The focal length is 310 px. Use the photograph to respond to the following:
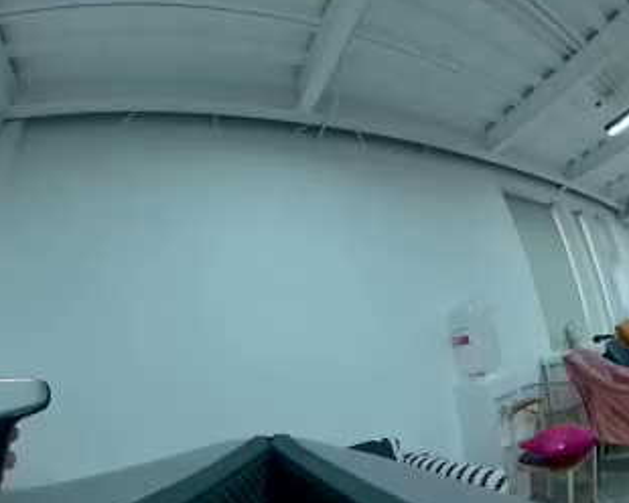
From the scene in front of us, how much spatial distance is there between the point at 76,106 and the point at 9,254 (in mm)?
910

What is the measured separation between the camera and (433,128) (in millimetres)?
2393

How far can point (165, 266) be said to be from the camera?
4.488 ft

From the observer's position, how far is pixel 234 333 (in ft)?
4.448

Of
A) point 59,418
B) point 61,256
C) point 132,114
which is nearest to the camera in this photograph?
point 59,418

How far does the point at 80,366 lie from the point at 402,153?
2.528 metres

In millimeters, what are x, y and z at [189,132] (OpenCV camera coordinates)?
(-747, -749, 1759)

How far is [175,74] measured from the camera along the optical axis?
5.217ft

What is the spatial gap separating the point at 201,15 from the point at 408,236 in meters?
1.755

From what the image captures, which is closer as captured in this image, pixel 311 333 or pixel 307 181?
pixel 311 333

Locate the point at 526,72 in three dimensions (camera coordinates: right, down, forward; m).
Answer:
(1.567, -1.346, 1.937)

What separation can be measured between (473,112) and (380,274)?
166.1cm

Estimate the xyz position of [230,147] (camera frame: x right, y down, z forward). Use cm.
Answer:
(-50.4, -65.2, 181.7)

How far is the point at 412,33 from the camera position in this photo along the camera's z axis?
1.647 metres

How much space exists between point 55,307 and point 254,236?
1.046 meters

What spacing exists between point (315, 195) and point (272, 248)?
1.561 feet

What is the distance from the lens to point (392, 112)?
7.410 feet

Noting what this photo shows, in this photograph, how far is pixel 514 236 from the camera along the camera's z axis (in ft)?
8.407

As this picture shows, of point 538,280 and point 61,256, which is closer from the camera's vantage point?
point 61,256

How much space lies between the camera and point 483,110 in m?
2.323

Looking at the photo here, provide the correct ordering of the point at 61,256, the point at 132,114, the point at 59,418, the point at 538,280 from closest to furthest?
the point at 59,418
the point at 61,256
the point at 132,114
the point at 538,280

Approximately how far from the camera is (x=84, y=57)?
128.2 centimetres

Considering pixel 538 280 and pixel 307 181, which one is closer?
pixel 307 181
